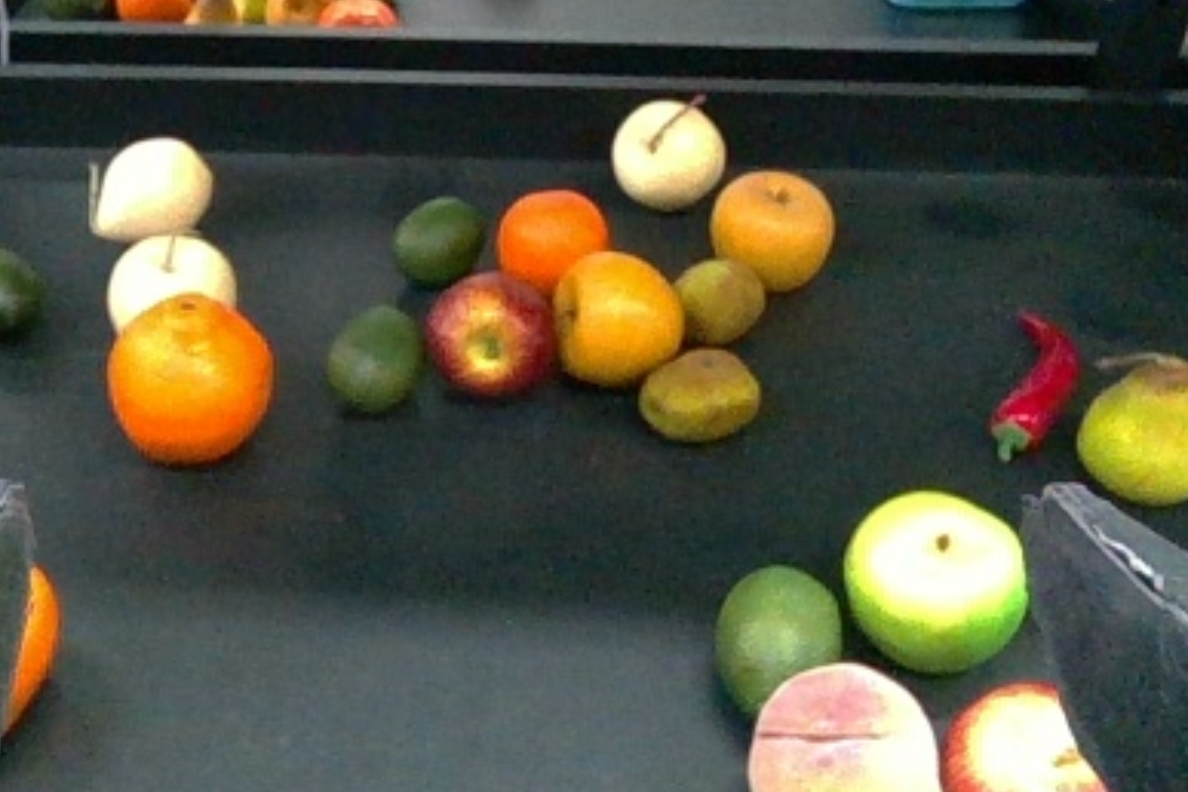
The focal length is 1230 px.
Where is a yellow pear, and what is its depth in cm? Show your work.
Position in the image: (1155, 434)
Edge pixels: (1152, 351), (1152, 508)
Apparent size = 508 − 351 = 157 px
Physical size ≈ 8.8 cm
Distance = focal length × physical size / apparent size = 1230 × 8.8 / 157 = 68.9 cm
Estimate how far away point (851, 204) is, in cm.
98.2
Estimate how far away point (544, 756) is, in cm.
55.4
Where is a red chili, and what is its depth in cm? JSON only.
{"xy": [1032, 382], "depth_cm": 75.6}
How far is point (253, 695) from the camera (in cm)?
58.4
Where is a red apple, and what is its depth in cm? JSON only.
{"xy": [486, 333], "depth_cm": 74.2}
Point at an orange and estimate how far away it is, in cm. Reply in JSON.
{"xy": [194, 376], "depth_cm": 68.7}
